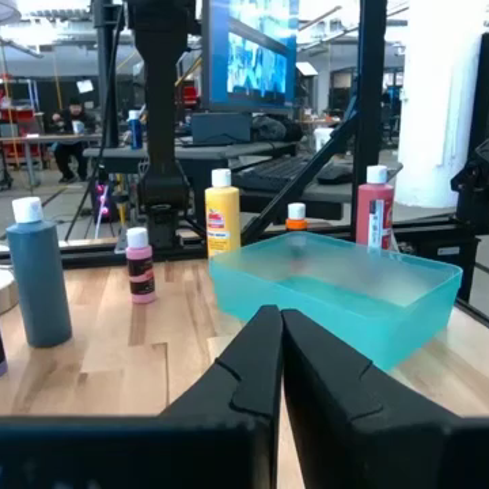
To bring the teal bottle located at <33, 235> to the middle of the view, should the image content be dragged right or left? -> Right
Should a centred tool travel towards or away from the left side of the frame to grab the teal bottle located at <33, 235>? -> Towards
